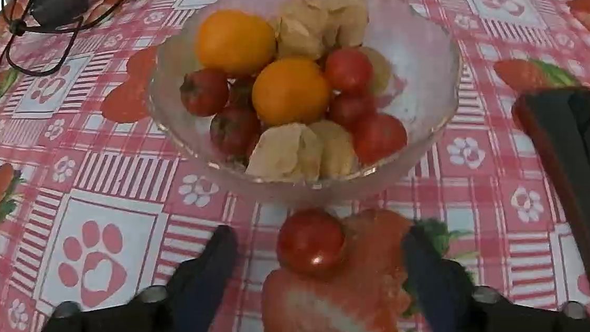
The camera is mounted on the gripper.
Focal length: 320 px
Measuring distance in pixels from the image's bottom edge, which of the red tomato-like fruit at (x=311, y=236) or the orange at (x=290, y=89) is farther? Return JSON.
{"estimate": "the orange"}

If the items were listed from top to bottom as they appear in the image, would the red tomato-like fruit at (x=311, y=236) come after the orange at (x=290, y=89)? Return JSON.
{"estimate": "yes"}

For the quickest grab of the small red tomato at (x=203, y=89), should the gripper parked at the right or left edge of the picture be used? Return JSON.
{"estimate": "left"}

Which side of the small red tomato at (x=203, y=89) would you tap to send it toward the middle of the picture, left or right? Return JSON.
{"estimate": "left"}

